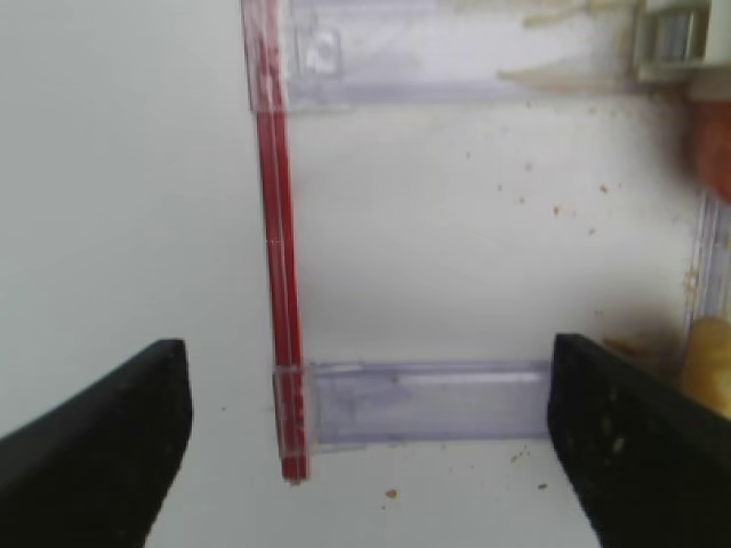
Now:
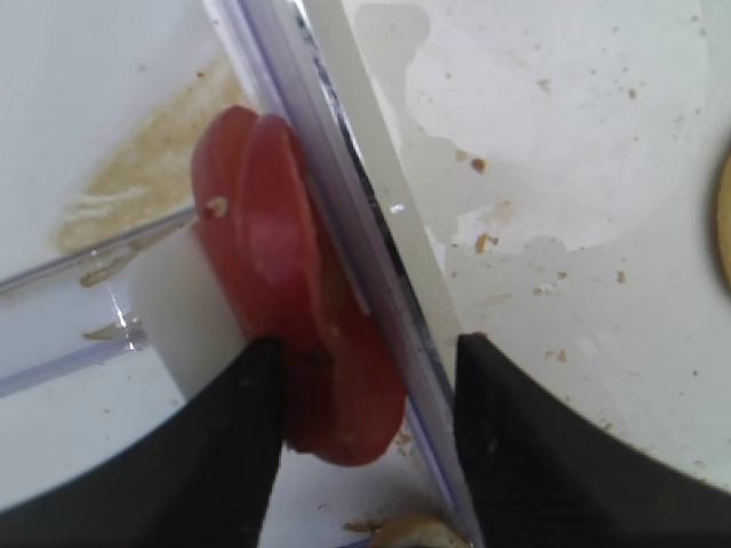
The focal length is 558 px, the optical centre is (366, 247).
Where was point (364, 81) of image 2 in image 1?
out of view
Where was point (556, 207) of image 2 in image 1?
out of view
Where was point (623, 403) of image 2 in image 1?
out of view
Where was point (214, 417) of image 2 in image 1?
on the gripper
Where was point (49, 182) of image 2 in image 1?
out of view
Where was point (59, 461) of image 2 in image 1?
[404, 195]
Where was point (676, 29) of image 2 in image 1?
out of view
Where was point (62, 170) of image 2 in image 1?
out of view
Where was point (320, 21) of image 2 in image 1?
out of view
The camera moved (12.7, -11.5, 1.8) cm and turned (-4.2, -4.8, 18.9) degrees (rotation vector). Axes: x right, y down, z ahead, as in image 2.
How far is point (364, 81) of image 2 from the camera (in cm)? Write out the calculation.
In image 1: out of view, so can't triangulate
Depth by eye: about 15.0 cm
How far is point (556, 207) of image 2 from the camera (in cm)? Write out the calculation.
In image 1: out of view, so can't triangulate
Depth by eye: about 16.2 cm
